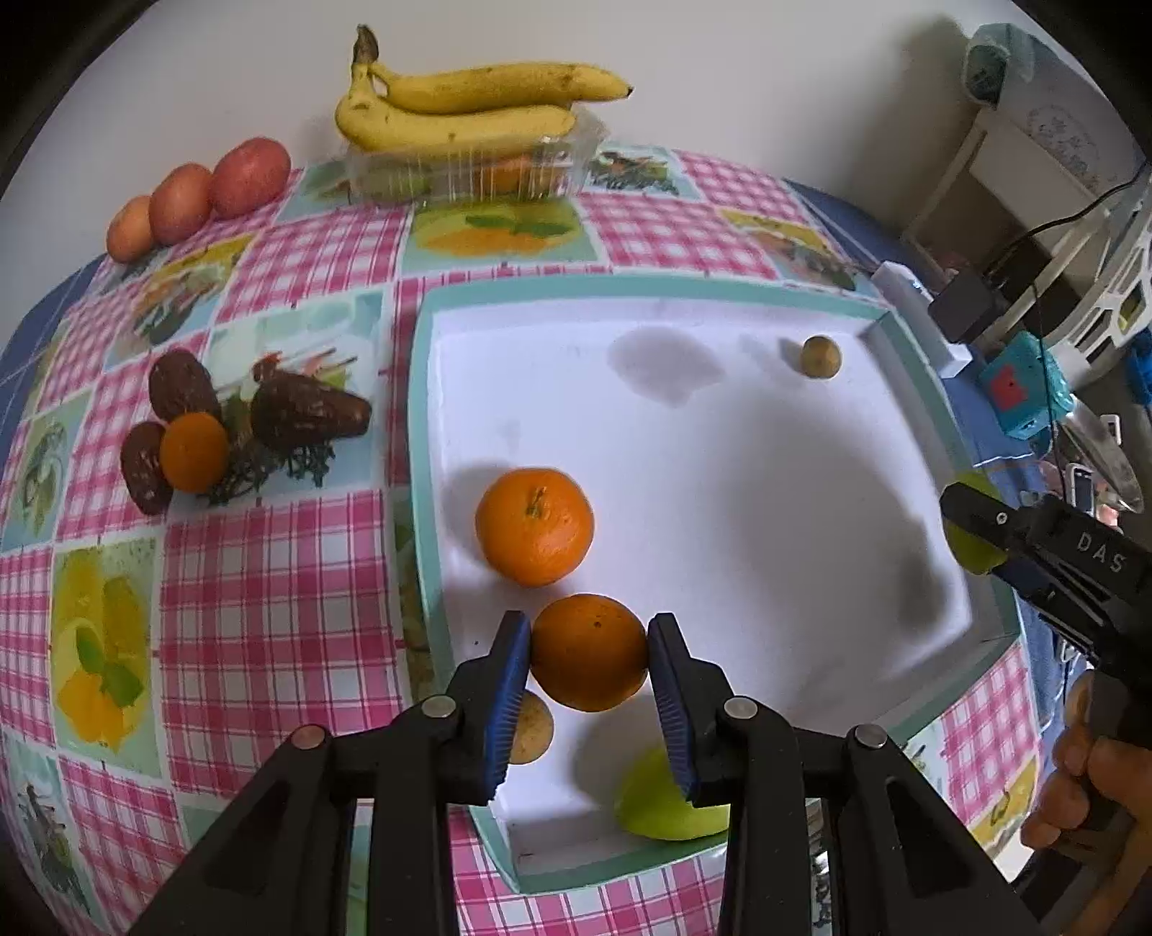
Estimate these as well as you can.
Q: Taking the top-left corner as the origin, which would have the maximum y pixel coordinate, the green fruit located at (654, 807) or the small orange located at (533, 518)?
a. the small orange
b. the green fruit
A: b
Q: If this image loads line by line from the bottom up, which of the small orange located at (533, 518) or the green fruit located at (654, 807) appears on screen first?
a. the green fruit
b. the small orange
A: a
